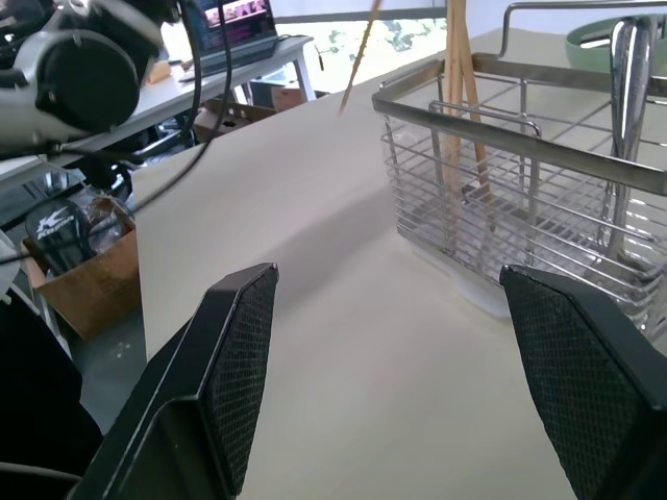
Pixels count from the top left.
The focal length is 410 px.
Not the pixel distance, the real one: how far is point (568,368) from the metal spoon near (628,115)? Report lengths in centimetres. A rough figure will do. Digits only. 21
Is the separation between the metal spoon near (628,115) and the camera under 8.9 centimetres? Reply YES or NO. NO
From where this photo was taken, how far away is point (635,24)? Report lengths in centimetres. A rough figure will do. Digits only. 20
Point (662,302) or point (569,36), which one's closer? point (662,302)
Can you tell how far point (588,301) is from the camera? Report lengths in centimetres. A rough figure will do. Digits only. 7
